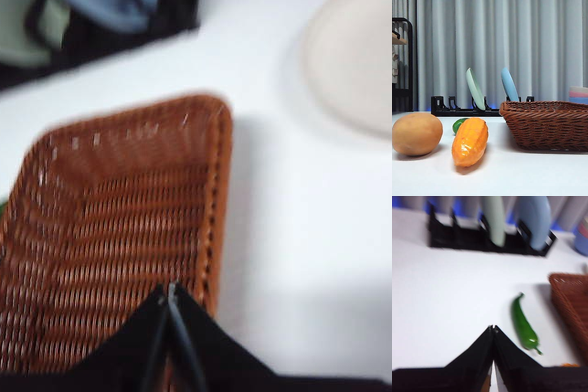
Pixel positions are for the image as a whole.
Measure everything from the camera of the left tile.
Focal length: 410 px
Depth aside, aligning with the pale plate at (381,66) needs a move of 16.3 centimeters right and 6.4 centimeters up.
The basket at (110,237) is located 23.0 centimeters from the end effector's fingertips.
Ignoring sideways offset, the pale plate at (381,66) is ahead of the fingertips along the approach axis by 23.5 centimeters.
